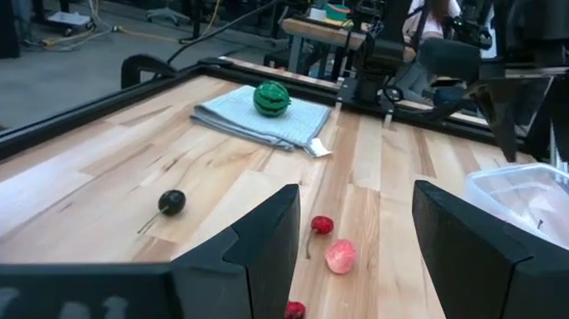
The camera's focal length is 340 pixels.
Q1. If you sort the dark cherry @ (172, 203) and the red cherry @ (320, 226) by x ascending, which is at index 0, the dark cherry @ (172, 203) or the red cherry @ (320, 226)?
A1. The dark cherry

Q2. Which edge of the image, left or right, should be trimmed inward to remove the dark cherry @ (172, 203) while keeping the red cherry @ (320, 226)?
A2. Left

